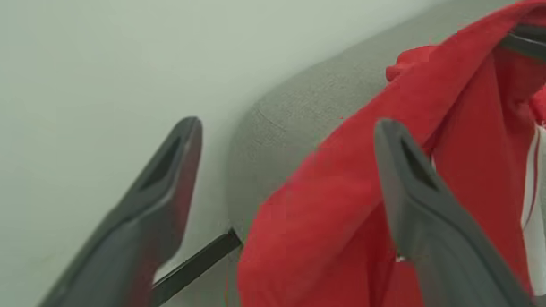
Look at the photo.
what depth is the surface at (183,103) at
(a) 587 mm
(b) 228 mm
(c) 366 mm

a

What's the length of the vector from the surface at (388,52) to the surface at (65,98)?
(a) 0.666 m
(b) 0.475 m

b

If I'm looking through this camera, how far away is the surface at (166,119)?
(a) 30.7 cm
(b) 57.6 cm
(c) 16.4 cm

b

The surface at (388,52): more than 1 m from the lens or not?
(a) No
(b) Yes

a

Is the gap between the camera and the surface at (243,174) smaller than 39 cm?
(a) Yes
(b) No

b

